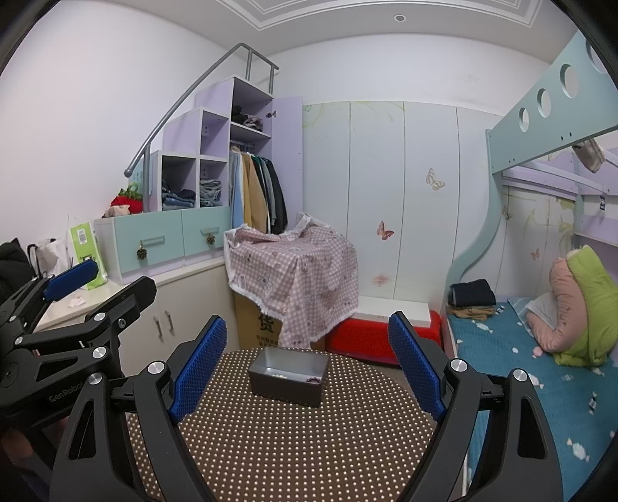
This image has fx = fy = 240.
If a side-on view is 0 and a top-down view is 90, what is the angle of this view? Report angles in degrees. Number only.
10

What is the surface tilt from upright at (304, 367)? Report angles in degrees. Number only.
1

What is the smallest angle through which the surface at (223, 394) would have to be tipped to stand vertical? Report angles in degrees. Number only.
90

